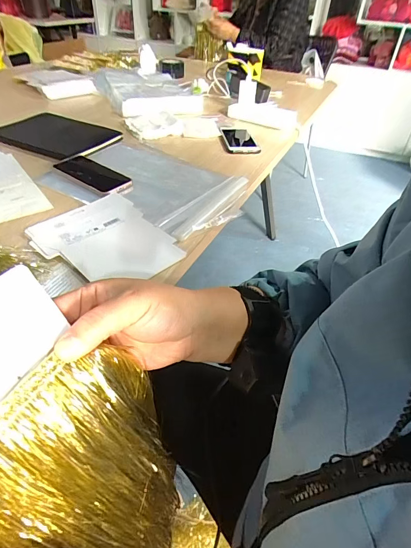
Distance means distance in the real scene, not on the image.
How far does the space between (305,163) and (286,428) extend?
8.476 ft

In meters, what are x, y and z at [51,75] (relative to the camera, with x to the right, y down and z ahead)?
(-0.546, -0.702, 1.183)

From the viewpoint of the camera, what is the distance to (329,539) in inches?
5.93

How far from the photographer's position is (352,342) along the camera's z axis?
20.1 cm

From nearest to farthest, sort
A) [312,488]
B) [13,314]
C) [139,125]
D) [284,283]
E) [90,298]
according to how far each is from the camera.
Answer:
[312,488] < [13,314] < [90,298] < [284,283] < [139,125]

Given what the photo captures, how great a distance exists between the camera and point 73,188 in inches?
24.59

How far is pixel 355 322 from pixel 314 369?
1.65 inches

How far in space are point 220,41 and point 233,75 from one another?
0.669 m

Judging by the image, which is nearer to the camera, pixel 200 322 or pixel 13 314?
pixel 13 314

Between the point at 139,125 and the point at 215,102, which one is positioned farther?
the point at 215,102

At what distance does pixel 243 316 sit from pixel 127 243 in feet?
0.892

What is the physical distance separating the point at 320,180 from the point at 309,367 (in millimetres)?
2462

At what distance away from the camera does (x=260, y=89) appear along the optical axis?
100.0 cm

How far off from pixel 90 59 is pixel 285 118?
941 mm

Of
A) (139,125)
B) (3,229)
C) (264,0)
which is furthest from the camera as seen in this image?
(264,0)

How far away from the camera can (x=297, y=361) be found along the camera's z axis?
22.7 cm

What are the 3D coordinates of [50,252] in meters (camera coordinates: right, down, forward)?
(-0.219, -0.030, 0.474)

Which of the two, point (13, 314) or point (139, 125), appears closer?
point (13, 314)

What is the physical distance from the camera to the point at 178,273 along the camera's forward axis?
18.97 inches

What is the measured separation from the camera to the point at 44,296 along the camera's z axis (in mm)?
219

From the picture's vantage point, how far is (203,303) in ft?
0.909

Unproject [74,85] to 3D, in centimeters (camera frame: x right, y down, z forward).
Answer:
(-43.9, -63.4, 112.6)

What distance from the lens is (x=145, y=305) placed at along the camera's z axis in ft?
0.775
